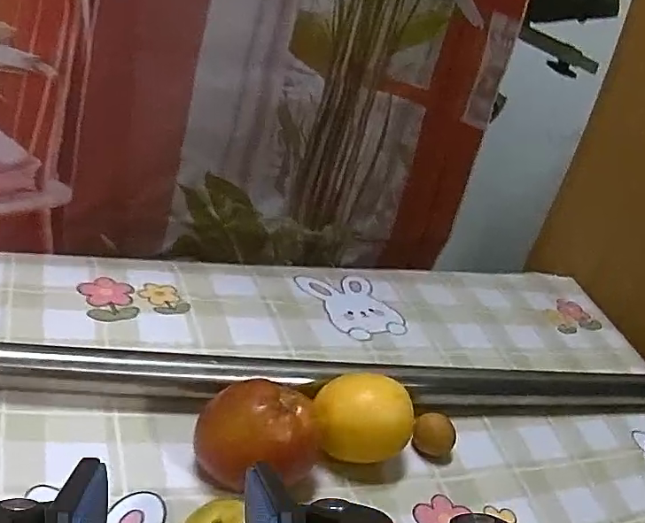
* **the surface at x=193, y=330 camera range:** 452 mm.
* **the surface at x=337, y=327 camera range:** 507 mm.
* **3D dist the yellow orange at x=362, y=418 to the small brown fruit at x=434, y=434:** 65 mm.
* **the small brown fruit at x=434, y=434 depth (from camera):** 406 mm.
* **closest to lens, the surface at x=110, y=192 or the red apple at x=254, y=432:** The red apple at x=254, y=432.
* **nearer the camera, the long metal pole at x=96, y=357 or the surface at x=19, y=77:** The long metal pole at x=96, y=357.
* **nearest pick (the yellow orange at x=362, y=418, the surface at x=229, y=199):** The yellow orange at x=362, y=418.
